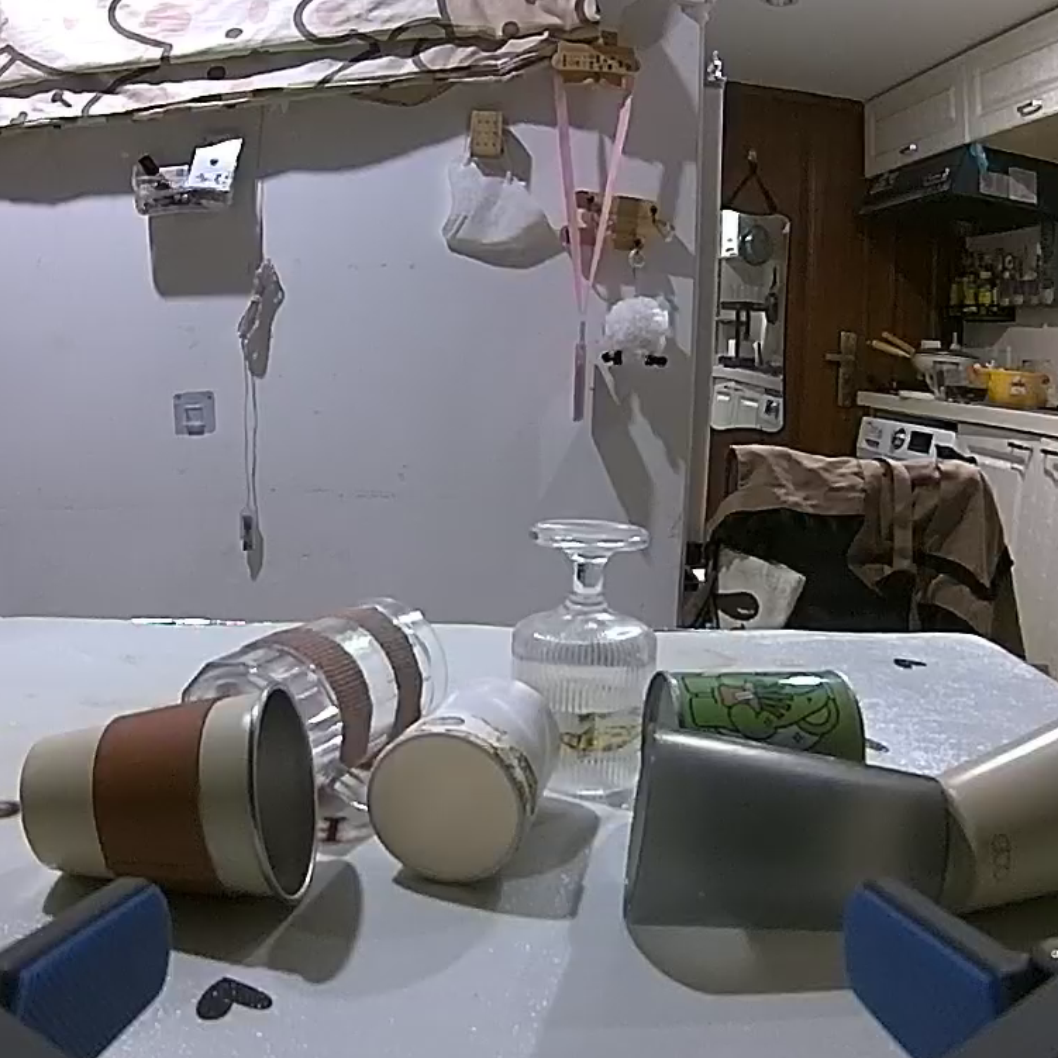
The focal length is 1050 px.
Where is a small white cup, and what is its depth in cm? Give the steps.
Position in the image: (458, 785)
Edges: (421, 720), (521, 840)
Span in pixels = √((521 - 421)² + (840 - 720)²) = 156 px
True span ≈ 6.0 cm
Distance from the camera = focal length × true span / span in pixels = 1050 × 6.0 / 156 = 40.4 cm
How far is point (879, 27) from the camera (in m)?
2.410
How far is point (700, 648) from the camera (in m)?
0.743
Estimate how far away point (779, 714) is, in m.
0.422
